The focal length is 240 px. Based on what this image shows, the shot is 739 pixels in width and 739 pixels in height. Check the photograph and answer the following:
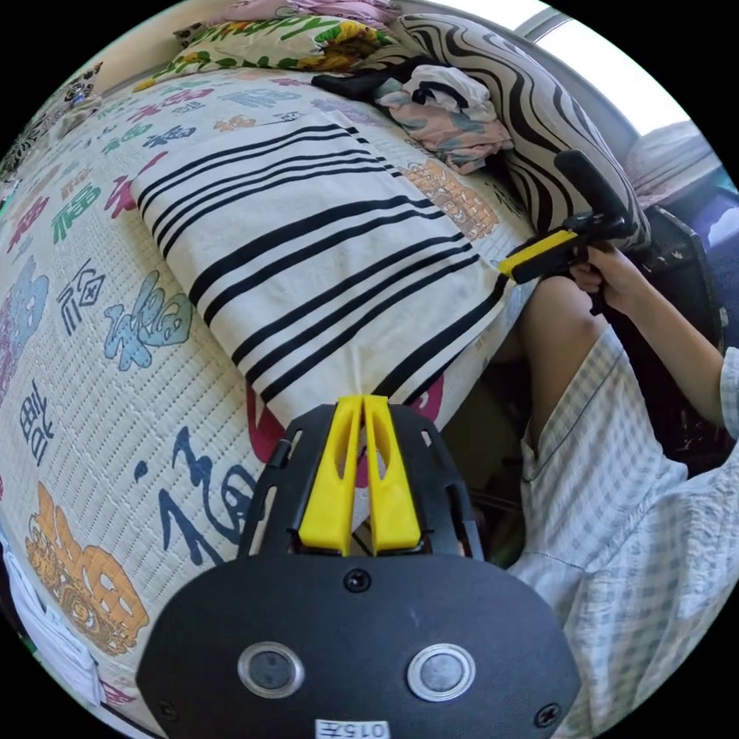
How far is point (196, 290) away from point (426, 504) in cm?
19.9

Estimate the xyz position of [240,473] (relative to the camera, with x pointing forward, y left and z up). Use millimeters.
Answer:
(151, 96, -75)

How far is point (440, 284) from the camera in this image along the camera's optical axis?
0.758 ft

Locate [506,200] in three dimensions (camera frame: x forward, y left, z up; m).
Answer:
(0.406, -0.298, 0.376)

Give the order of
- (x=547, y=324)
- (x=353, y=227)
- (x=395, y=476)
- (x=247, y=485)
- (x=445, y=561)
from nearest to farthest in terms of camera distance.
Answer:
(x=445, y=561) → (x=395, y=476) → (x=247, y=485) → (x=353, y=227) → (x=547, y=324)

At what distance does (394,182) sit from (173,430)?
34.3 centimetres

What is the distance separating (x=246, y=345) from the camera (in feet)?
0.50

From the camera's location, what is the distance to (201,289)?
0.15m

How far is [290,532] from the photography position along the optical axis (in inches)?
2.26

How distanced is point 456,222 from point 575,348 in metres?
0.25

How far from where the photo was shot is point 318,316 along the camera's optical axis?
183 mm

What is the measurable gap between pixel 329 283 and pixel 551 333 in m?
0.34

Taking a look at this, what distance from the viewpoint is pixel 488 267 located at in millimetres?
277

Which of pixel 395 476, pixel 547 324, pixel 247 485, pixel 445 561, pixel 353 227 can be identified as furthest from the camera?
pixel 547 324

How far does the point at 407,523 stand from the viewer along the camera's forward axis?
6.0 cm

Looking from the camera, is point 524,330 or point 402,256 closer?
point 402,256

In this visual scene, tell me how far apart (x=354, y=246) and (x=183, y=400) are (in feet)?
0.62

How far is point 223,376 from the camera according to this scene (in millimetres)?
164

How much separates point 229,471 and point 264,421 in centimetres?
4.7

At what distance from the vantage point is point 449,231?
0.27 meters

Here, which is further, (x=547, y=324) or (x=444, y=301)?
(x=547, y=324)

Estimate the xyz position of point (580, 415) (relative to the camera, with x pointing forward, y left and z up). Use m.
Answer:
(0.230, -0.266, -0.051)

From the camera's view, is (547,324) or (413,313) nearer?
(413,313)
